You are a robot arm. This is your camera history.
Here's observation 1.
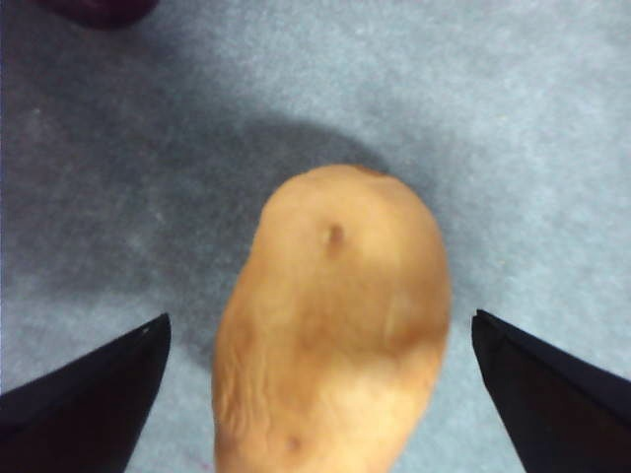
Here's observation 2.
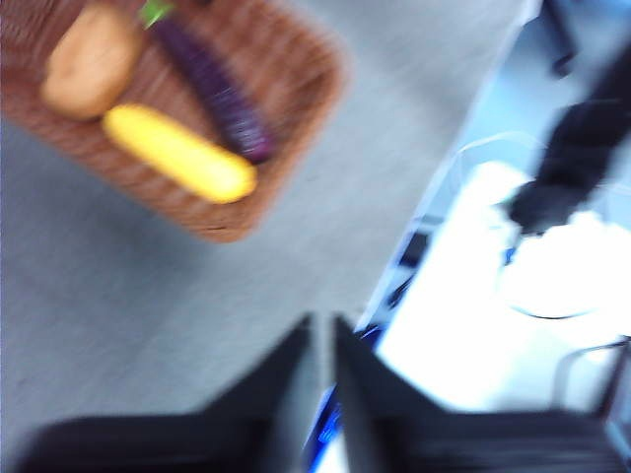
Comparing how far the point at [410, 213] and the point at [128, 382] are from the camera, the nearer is the point at [128, 382].
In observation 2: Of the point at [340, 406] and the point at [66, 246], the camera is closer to the point at [340, 406].
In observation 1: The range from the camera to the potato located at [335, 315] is 9.8 centimetres.
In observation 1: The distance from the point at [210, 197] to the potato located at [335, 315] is 6.7 centimetres.
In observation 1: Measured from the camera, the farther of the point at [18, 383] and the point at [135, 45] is the point at [18, 383].
